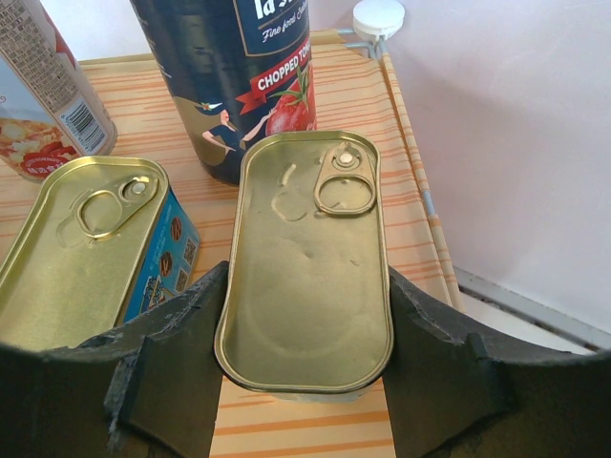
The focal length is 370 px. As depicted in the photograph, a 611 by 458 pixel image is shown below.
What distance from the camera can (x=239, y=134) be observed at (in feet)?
0.58

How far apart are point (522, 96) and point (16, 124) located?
12.61 inches

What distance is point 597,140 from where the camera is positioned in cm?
27.0

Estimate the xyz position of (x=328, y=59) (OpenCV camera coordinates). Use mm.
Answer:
(14, -121, 265)

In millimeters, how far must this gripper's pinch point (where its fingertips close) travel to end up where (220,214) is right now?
73

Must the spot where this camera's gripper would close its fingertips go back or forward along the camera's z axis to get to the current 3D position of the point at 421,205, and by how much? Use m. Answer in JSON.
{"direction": "forward", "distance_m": 0.043}

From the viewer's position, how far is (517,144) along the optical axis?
1.008 ft

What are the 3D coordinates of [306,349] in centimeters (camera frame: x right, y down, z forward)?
(0.0, 3.6, 11.0)

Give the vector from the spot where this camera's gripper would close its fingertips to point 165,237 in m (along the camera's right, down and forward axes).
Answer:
(-0.056, -0.013, 0.002)

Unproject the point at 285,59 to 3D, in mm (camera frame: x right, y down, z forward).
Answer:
(-10, -72, 158)

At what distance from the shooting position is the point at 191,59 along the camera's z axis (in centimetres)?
14.7

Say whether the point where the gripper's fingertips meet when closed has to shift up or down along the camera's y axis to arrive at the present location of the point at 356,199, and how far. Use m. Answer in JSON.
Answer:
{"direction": "up", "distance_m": 0.027}

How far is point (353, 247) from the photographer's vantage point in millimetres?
126

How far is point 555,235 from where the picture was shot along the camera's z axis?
368mm

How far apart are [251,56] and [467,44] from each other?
0.613 feet

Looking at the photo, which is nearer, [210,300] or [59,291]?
[210,300]

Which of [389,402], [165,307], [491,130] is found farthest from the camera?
[491,130]

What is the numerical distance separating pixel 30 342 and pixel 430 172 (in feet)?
1.16

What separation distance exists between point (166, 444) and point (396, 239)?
0.444ft

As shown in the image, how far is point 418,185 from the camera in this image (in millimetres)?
200

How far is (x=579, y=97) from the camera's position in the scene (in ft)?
0.83

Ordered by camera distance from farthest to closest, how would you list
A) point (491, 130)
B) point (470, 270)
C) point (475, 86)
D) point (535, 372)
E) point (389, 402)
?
1. point (470, 270)
2. point (491, 130)
3. point (475, 86)
4. point (389, 402)
5. point (535, 372)

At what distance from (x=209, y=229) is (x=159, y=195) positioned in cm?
5.0

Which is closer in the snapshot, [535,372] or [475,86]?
[535,372]

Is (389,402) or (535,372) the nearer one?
(535,372)

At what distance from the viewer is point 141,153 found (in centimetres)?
23.2

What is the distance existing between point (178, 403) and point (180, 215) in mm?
99
